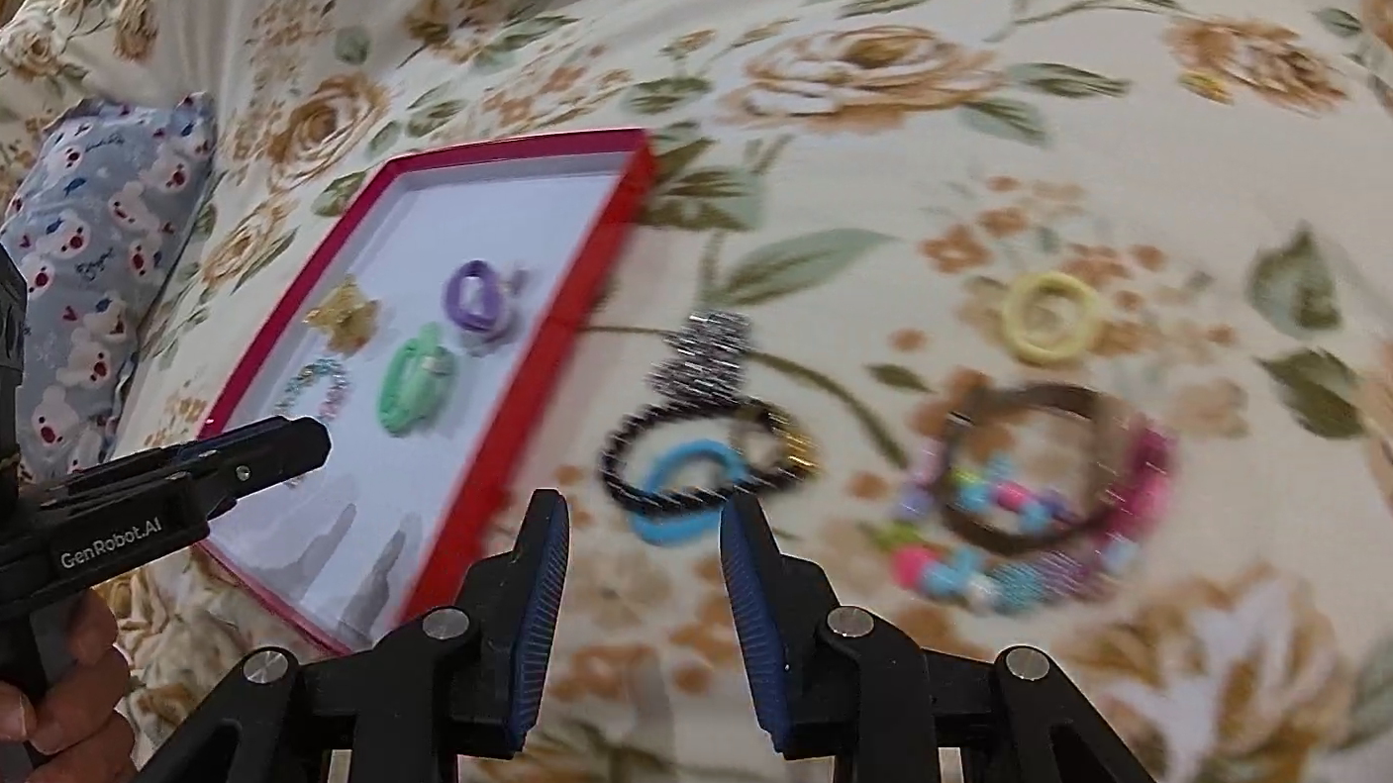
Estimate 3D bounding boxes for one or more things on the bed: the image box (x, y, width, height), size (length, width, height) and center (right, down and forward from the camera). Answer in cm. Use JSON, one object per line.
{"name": "colorful beaded bracelet", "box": [886, 384, 287, 230], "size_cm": [9.0, 7.1, 2.1], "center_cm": [10.5, 3.4, 15.9]}

